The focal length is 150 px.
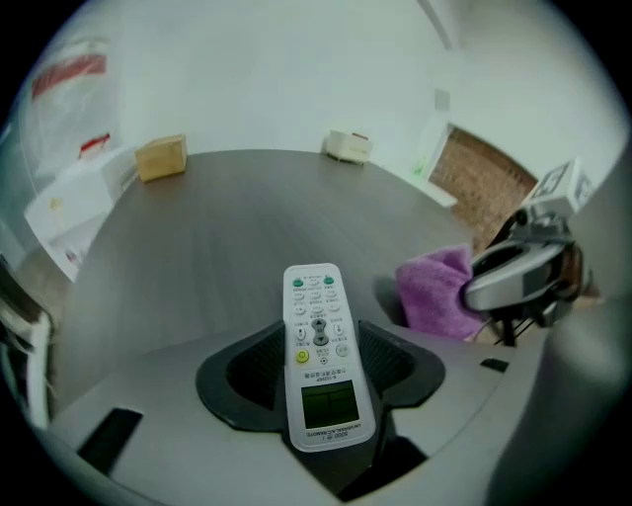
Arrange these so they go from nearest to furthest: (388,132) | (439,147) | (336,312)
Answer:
(336,312) < (388,132) < (439,147)

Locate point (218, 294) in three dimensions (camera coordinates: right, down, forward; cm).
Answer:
(-8.5, 3.8, 11.0)

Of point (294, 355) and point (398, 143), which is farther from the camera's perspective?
point (398, 143)

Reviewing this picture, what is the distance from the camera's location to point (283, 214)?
0.217 m

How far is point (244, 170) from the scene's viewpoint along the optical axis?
327 millimetres

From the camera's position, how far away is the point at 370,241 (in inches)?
8.64

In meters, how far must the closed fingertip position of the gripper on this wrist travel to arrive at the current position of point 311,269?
0.041

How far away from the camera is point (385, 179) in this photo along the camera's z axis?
24.38 inches

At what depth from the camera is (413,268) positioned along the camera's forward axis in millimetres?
126

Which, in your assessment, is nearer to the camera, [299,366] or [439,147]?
[299,366]

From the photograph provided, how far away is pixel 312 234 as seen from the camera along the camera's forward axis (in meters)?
0.198

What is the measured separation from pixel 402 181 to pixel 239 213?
87.0cm

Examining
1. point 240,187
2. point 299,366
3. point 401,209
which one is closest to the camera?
point 299,366

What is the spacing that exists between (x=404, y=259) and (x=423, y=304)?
11.2 centimetres

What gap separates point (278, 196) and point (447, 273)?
266mm

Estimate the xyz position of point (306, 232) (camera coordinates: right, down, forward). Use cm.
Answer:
(-1.6, -2.3, 19.8)

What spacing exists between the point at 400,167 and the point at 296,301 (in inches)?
61.40

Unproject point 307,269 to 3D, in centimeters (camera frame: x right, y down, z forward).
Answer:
(-0.8, 1.5, 11.2)

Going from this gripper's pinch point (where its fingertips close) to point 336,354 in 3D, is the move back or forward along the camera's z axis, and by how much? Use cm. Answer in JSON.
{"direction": "back", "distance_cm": 3.0}

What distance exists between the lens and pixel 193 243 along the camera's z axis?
0.139 m

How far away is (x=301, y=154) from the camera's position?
0.592 meters

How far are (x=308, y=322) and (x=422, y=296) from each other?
0.326 feet

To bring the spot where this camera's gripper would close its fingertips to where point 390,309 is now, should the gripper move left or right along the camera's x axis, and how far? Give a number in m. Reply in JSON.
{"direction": "right", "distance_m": 0.068}

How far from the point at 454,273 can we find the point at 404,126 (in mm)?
1382

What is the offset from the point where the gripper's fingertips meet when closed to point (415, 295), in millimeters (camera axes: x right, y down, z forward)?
(79, -12, 7)

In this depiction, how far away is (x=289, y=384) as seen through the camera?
0.219ft

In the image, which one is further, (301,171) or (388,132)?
(388,132)
